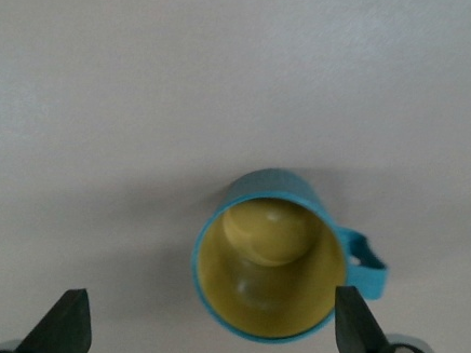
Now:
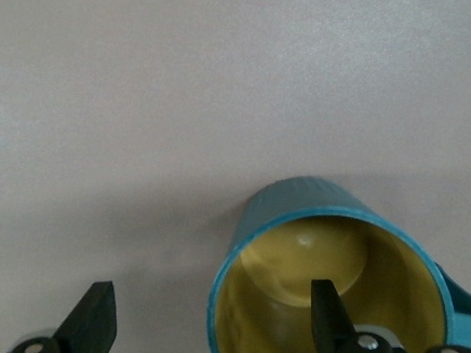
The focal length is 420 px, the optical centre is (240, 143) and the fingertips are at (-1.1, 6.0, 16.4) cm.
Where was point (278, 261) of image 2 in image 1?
[251, 230]
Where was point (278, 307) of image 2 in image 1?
[249, 264]
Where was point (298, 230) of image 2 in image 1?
[266, 208]
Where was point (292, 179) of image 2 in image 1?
[264, 170]
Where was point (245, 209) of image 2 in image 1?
[228, 190]
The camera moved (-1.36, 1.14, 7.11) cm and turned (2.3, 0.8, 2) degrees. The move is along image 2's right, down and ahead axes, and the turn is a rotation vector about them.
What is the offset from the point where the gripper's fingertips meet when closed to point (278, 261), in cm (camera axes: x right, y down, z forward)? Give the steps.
Match in image 1: (251, 230)
Lens distortion: small
Corrected for the turn = (251, 230) rotated by (-2.3, -0.8, -2) degrees = (249, 247)
Parallax in x = 249 - 278 = -29 px
Pixels from centre = 249 - 240 = 9 px
Depth = (focal length * move right - pixels from centre * move ahead) / parallax = (420 * (-1.36) - 9 * 7.11) / (-29) = (-571.2 - 63.99) / (-29) = -635.19 / (-29) = 21.9 cm
Right of the camera = (x - centre x) * depth / focal length = (278 - 240) * 21.9 / 420 = 2.0 cm
Down from the camera = (y - centre y) * depth / focal length = (261 - 143) * 21.9 / 420 = 6.2 cm
Offset = (right, down, depth) - fingertips = (2.0, 6.2, 21.9) - (-1.1, 6.0, 16.4) = (3.1, 0.2, 5.5) cm
Would the fingertips close on that exact spot? no
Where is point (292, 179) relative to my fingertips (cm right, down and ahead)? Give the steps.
Match in image 1: (264, 170)
Lens distortion: small
Corrected for the turn = (264, 170) rotated by (-2.3, -0.8, -2) degrees = (259, 186)
Parallax in x = 259 - 292 = -33 px
Pixels from centre = 259 - 240 = 19 px
Depth = (focal length * move right - pixels from centre * move ahead) / parallax = (420 * (-1.36) - 19 * 7.11) / (-33) = (-571.2 - 135.09) / (-33) = -706.29 / (-33) = 21.4 cm
Right of the camera = (x - centre x) * depth / focal length = (292 - 240) * 21.4 / 420 = 2.6 cm
Down from the camera = (y - centre y) * depth / focal length = (179 - 143) * 21.4 / 420 = 1.8 cm
Offset = (right, down, depth) - fingertips = (2.6, 1.8, 21.4) - (-1.1, 6.0, 16.4) = (3.7, -4.2, 5.0) cm
Would the fingertips close on that exact spot? no
